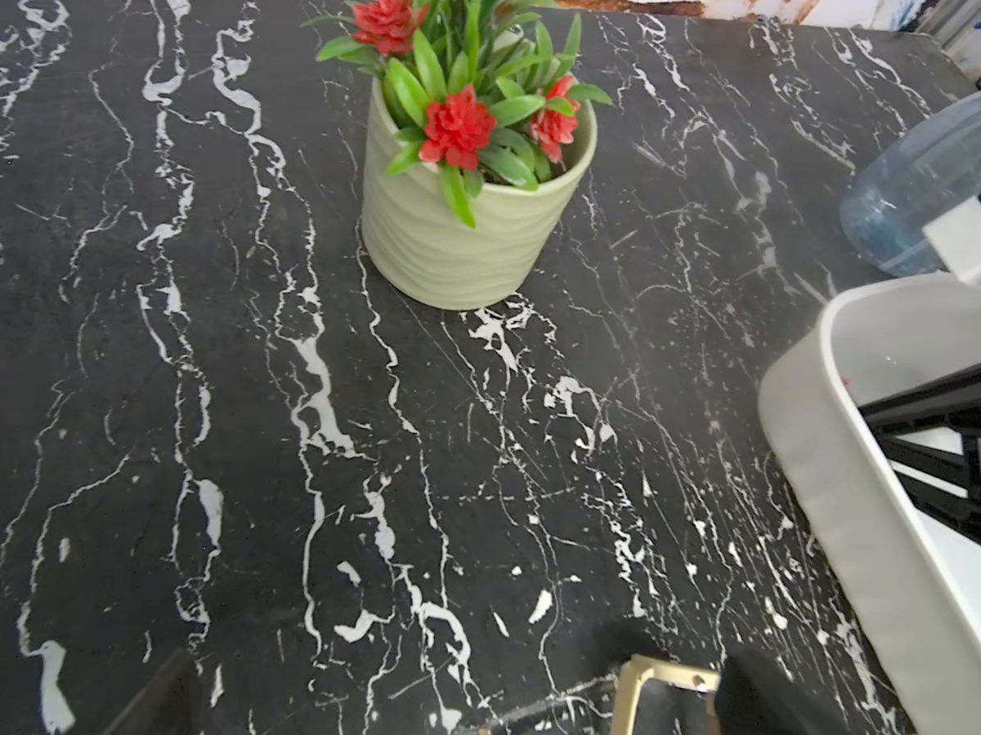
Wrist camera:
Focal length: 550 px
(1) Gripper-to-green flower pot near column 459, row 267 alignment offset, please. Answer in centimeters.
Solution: 0.1 centimeters to the left and 1.2 centimeters up to line up with the green flower pot.
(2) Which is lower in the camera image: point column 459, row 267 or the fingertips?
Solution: In the camera image, the fingertips appear lower than point column 459, row 267.
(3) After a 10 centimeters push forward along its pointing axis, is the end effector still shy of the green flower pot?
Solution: Yes
